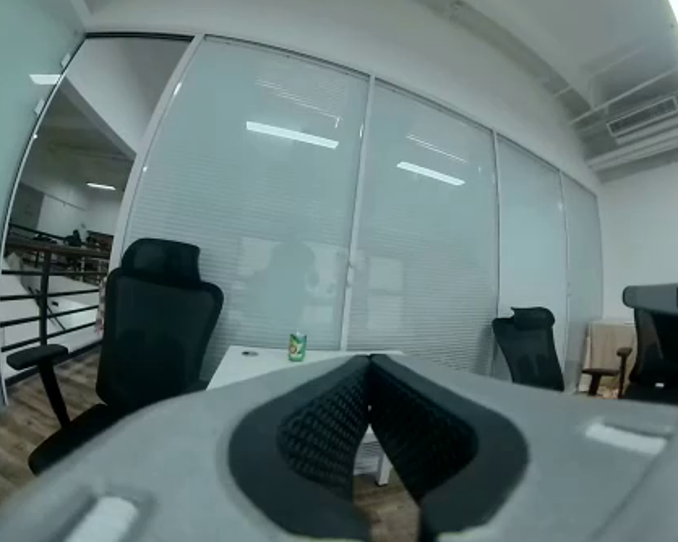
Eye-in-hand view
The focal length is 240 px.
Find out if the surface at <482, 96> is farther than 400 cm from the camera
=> Nope.
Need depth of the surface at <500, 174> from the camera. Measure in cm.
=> 155
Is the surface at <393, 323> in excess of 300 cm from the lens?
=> Nope.
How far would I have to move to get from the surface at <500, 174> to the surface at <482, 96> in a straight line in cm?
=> 75
